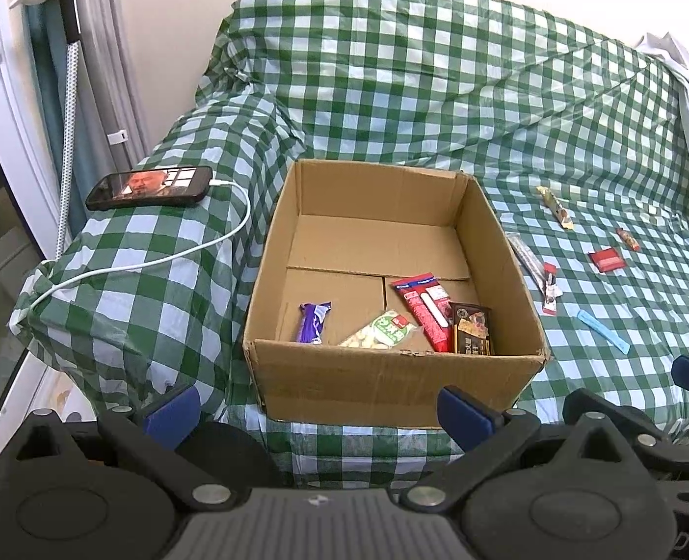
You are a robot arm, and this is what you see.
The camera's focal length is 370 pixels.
what is distance of the point at (329, 265) to the camera
Answer in centimetres.

50.7 cm

what is distance of the point at (154, 162) to the camera
Answer in centimetres.

45.0 cm

what is distance of the point at (109, 187) to the camera
Answer in centimetres.

38.3 cm

what is distance of the point at (630, 342) to the camera
Answer in centimetres.

44.9 cm

what is distance of the point at (421, 61) to the camera
Answer in centimetres.

66.8 cm

what is distance of the point at (299, 181) to the camera
Answer in centimetres.

54.1 cm

Depth reading at the point at (85, 253) (centimetres)?

29.9 cm

